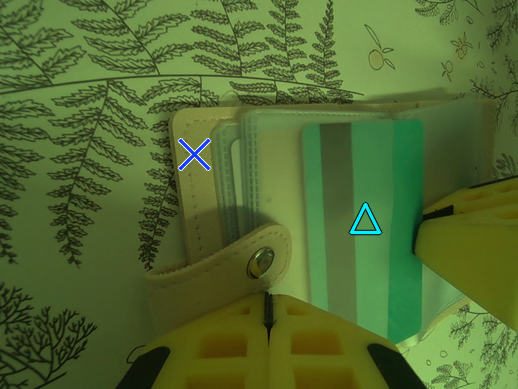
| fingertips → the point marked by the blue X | 2.0 inches |
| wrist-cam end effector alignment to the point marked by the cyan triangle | Right: 1.4 inches, up: 0.6 inches |
